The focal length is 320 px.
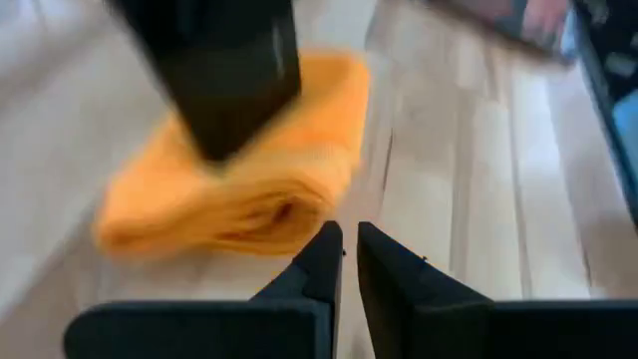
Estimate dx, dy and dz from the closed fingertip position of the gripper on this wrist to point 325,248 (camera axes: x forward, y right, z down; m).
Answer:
(-0.028, -0.009, -0.003)

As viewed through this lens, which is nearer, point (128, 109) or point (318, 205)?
point (318, 205)

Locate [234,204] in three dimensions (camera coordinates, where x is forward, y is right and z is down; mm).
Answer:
(136, -37, 9)

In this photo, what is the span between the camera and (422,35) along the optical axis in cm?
30.8

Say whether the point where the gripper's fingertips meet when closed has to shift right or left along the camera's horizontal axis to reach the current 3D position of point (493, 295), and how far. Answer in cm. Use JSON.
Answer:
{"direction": "right", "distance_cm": 8.3}

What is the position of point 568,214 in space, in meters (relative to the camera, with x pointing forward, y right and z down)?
(0.220, 0.170, 0.022)

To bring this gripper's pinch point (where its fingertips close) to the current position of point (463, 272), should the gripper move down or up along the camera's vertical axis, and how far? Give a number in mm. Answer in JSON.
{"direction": "down", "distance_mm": 30}

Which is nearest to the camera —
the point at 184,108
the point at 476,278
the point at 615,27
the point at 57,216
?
the point at 184,108

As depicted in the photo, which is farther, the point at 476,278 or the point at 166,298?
the point at 476,278

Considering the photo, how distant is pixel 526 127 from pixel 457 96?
63mm

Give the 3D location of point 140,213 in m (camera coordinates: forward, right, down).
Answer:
(0.127, -0.072, 0.012)

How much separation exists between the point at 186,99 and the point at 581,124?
32.8cm

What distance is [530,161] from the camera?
0.24 meters

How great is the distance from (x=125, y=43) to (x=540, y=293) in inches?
11.84

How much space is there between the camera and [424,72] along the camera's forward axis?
0.901 ft

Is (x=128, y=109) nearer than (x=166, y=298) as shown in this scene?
No

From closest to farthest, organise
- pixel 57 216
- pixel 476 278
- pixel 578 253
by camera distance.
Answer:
pixel 57 216
pixel 476 278
pixel 578 253

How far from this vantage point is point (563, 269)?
0.635ft

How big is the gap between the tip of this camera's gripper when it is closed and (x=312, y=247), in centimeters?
3.0

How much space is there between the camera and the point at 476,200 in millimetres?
208

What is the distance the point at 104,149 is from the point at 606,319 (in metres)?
0.20

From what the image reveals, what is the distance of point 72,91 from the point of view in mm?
184

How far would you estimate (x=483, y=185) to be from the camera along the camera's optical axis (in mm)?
217

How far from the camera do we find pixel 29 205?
14.5 cm

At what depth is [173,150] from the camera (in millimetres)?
144

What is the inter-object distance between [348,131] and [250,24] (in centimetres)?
6.6

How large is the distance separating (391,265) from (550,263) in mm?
176
